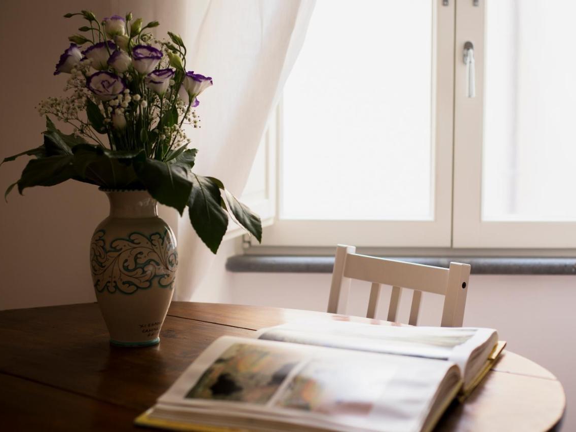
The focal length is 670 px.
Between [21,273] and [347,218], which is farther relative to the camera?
[347,218]

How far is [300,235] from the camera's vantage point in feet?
7.16

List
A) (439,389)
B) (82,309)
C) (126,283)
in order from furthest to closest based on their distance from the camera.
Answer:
(82,309), (126,283), (439,389)

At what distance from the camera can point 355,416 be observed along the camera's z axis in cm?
71

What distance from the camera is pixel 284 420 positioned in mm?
709

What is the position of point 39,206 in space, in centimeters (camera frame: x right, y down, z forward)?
(-63, -2, 169)

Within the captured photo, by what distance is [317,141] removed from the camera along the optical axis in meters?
2.18

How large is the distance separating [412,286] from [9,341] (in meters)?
0.73

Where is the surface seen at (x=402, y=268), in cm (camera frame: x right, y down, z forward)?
(23, 10, 131)

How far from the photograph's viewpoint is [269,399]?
749 millimetres

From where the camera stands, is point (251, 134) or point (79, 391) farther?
point (251, 134)

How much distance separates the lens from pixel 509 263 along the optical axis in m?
2.01

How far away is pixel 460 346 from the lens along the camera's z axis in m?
0.89

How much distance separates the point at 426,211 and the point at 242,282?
0.64 meters

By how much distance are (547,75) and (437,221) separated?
0.56 m

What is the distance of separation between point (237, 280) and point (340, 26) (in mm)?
876

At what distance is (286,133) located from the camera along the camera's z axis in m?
2.19

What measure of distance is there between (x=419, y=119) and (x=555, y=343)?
31.9 inches

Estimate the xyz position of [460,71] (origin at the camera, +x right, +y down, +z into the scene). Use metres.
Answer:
(0.54, -0.45, 2.08)

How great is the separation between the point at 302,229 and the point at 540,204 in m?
0.76

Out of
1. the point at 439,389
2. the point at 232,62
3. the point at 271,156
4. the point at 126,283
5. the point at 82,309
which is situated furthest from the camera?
the point at 271,156

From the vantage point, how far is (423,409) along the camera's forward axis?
714 mm
